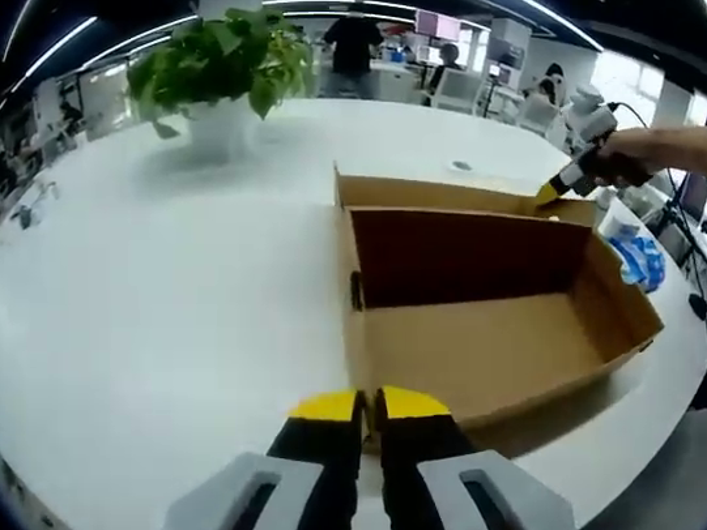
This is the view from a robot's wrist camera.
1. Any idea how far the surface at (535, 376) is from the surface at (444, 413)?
16.7 cm
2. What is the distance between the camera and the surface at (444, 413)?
8.1 cm
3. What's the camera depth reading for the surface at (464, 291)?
24.8 cm
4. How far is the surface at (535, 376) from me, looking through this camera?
18.5 cm
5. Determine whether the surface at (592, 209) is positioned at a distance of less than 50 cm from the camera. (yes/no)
yes
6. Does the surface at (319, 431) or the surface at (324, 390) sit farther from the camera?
the surface at (324, 390)
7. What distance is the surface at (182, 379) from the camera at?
18.3 cm
